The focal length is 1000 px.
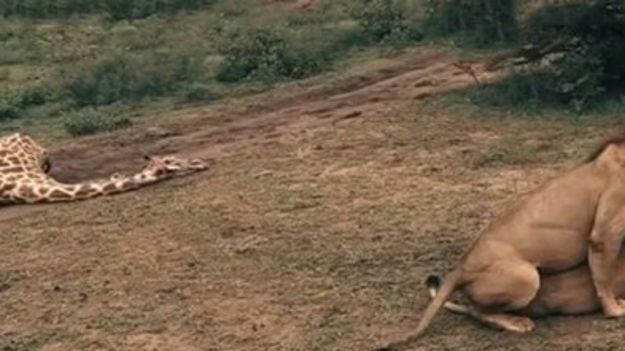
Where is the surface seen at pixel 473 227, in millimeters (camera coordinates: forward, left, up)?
(6457, -1048, -342)

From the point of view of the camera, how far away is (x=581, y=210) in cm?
492

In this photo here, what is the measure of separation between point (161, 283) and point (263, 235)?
3.09 feet

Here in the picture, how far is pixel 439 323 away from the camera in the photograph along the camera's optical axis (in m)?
5.05

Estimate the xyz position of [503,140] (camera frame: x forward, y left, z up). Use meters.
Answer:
(8.83, -1.71, 0.31)

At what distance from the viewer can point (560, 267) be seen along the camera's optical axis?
4.94 m

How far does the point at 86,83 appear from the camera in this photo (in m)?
14.7

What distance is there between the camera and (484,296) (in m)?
4.84

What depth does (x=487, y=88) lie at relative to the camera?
11227 mm

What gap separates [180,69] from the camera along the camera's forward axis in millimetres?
15350

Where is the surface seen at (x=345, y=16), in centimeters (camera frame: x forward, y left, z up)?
(1926, -65, 308)

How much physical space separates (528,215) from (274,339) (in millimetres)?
1448

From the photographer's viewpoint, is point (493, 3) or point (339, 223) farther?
point (493, 3)

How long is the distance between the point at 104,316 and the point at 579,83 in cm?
606

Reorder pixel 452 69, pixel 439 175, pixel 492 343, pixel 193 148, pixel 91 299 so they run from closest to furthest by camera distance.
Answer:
pixel 492 343 → pixel 91 299 → pixel 439 175 → pixel 193 148 → pixel 452 69

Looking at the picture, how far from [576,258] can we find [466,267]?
1.85 feet

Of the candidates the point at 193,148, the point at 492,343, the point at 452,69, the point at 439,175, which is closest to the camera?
the point at 492,343

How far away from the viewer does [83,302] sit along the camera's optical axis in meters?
5.99

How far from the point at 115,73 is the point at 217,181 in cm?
687

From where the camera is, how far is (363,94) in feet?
41.2

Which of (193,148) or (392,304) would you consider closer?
(392,304)

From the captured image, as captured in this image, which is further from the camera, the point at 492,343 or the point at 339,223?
the point at 339,223

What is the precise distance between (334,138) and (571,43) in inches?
114
